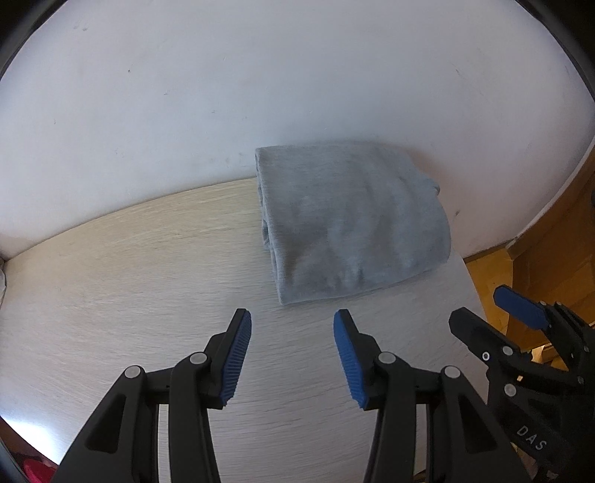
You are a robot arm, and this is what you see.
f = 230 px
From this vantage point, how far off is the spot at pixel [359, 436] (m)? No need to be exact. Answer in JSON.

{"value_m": 0.16}

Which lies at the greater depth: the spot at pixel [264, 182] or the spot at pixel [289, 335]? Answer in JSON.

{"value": "spot at pixel [264, 182]"}

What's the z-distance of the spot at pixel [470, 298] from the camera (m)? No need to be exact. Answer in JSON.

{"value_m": 0.22}

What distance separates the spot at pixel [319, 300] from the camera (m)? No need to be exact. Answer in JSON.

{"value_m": 0.23}

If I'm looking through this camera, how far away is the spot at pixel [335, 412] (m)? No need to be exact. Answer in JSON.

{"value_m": 0.18}

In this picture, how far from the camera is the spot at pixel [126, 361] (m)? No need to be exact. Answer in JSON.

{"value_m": 0.19}

